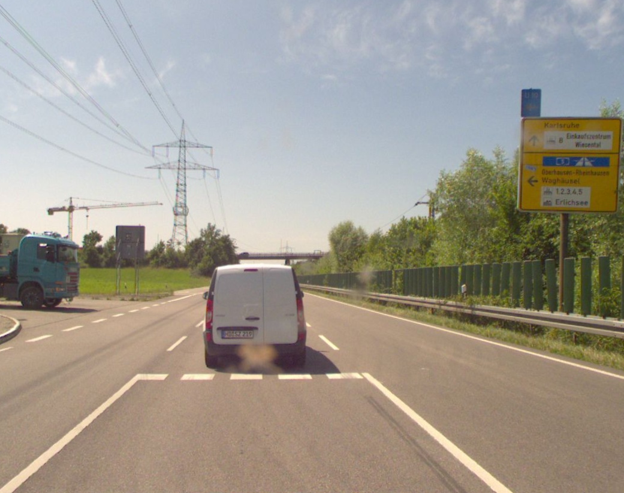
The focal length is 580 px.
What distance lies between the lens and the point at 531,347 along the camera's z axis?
1286cm

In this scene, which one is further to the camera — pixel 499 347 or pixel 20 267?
pixel 20 267

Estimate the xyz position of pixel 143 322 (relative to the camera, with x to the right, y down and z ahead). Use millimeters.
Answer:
(-5875, 2607, 19301)

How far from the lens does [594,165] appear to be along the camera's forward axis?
1638 centimetres

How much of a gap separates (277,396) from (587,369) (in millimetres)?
5450

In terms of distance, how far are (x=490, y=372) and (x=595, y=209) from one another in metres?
8.74

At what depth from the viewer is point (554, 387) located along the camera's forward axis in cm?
829

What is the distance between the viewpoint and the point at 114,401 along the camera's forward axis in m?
6.87

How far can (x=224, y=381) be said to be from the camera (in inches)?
332

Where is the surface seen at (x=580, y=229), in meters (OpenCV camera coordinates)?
(9.76, -0.53, 23.00)

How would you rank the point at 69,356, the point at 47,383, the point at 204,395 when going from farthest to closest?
1. the point at 69,356
2. the point at 47,383
3. the point at 204,395

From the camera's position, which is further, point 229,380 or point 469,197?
point 469,197

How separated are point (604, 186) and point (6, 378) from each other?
1504 cm

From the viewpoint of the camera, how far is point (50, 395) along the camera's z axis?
23.8 ft

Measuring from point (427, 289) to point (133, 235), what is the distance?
28.0 meters

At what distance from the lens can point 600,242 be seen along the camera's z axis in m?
19.1

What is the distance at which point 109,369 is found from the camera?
9.30 meters

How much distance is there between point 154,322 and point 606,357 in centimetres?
1369

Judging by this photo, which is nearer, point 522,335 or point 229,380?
point 229,380

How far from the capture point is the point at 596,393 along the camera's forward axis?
310 inches

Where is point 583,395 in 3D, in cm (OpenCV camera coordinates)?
(334, 187, 768)

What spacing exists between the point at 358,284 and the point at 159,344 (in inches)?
1021

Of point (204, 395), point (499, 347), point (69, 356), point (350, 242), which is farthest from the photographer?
point (350, 242)
